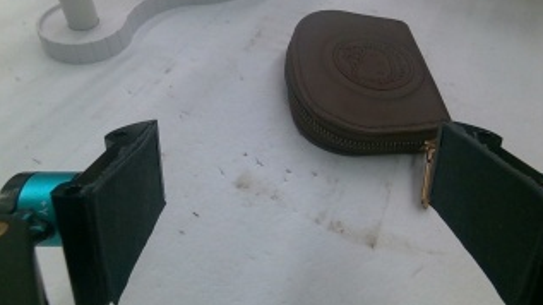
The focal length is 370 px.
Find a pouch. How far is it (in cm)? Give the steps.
Pixel: (365, 100)
Endpoints: (286, 82), (434, 82)
Size in pixels = 434 − 286 = 148 px
Physical size ≈ 8.6 cm
Depth = focal length × physical size / size in pixels = 370 × 8.6 / 148 = 21.5 cm
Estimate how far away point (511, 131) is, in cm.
23.3
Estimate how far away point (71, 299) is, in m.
0.152
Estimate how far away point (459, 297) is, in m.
0.164
